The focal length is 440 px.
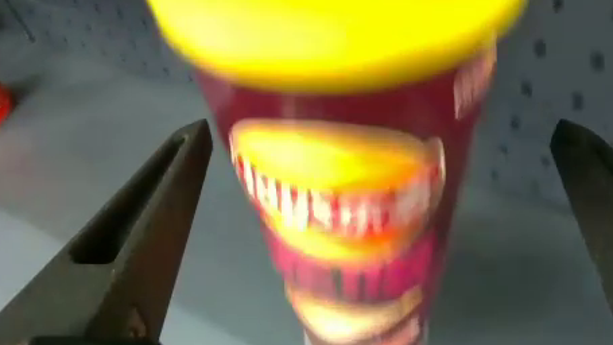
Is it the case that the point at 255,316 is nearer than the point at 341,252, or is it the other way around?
the point at 341,252

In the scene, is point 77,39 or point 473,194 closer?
point 473,194

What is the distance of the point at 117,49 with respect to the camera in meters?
0.398

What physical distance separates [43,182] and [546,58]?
34.0 centimetres

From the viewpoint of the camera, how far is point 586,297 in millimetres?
235

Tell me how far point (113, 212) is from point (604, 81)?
0.744 ft

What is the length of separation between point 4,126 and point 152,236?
0.359 metres

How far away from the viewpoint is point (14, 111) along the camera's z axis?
15.27 inches

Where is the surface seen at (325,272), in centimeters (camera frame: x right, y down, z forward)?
(0.5, 2.6, 11.8)

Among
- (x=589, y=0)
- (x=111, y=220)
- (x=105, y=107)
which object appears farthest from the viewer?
(x=105, y=107)

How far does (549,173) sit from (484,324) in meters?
0.097

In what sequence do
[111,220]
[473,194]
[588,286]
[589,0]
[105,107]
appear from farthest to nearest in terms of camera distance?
[105,107]
[473,194]
[588,286]
[589,0]
[111,220]

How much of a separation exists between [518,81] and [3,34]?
47.6 centimetres

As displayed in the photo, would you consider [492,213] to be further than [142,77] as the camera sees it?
No

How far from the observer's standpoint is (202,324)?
0.256 metres

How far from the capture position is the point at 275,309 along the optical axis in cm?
25.5

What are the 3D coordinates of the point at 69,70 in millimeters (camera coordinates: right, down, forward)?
(-212, -92, 417)

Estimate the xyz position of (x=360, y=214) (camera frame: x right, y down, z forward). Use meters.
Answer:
(0.012, 0.009, 0.094)

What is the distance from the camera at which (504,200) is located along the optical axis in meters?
0.277

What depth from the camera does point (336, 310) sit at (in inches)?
5.50

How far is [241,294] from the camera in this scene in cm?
26.4

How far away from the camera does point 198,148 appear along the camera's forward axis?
0.385 ft

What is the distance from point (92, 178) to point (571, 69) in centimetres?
31.8
